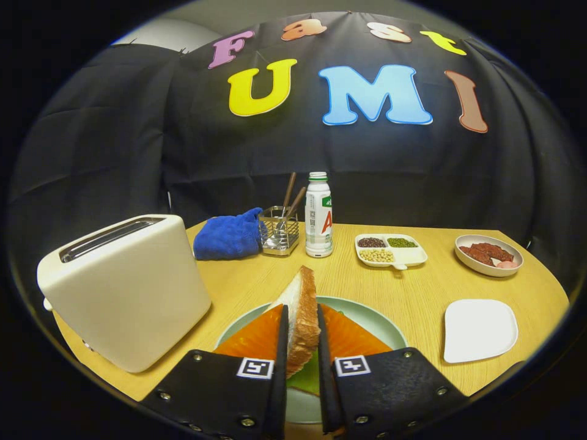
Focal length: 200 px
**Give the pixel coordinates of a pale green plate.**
<375, 321>

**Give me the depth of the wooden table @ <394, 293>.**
11.5 inches

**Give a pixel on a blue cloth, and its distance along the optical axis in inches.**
<229, 235>, 17.7 inches

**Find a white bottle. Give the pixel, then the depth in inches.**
<318, 215>, 16.2 inches

